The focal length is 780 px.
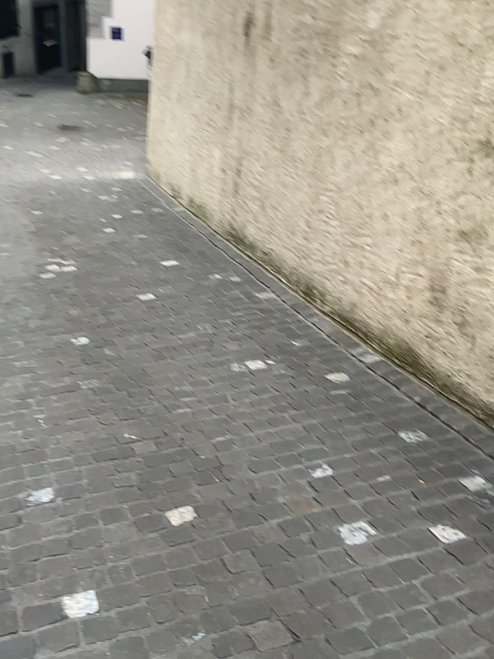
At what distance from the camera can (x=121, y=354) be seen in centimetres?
398

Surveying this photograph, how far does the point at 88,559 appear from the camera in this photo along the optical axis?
2.37 m

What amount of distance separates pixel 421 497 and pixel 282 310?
212cm

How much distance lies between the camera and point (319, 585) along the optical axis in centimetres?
223

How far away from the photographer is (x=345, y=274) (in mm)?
4129

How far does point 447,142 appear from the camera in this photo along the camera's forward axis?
3149 mm

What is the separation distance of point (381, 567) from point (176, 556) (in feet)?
2.02

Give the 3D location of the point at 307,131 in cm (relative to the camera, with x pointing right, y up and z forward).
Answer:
(35, 113, 444)

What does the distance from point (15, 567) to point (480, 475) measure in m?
1.60

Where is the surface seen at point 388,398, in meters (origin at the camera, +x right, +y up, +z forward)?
(0.62, -0.30, 3.40)

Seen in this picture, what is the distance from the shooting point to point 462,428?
3116 millimetres

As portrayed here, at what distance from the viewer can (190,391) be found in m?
3.55

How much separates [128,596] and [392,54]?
2578 millimetres

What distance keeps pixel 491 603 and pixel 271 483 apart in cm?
89

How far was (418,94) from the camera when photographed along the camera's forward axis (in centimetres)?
333

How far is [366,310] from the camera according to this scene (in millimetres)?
3920

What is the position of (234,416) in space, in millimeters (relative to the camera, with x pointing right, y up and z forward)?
(-51, -372, 3298)

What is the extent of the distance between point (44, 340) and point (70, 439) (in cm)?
120
